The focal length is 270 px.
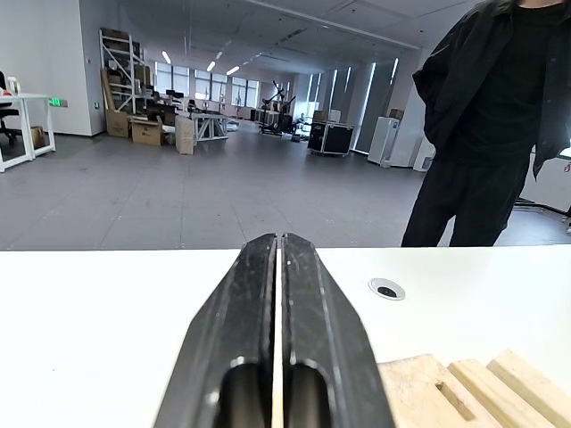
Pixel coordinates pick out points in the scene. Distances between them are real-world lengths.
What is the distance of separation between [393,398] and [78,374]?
0.930 ft

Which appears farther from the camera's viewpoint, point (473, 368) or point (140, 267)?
point (140, 267)

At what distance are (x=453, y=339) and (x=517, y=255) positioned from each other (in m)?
0.47

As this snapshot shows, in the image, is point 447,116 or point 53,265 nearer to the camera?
point 53,265

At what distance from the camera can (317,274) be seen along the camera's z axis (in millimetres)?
70

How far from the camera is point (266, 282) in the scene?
67mm

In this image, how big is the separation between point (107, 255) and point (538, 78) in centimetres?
131.2

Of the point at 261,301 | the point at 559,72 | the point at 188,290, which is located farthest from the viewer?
the point at 559,72

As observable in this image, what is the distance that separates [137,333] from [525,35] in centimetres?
131.3

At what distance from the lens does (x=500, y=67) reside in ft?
3.02

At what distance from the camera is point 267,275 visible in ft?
0.23

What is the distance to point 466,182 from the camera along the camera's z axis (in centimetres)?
111.1

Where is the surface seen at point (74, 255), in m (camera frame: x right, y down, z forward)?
(-0.310, 0.041, 0.400)

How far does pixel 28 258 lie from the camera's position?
379 mm

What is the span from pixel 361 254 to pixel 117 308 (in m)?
0.42

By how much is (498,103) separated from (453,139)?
0.18m

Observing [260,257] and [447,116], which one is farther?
[447,116]

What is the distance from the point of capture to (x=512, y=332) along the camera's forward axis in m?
0.40

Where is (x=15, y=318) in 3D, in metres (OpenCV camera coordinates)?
(-0.287, 0.097, 0.285)

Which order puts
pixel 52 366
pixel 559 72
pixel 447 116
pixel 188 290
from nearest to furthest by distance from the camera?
pixel 52 366, pixel 188 290, pixel 559 72, pixel 447 116

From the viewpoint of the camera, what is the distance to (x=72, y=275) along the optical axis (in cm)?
36.1

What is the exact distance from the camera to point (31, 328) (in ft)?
0.91

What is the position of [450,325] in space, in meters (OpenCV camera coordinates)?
(0.236, 0.139, 0.388)
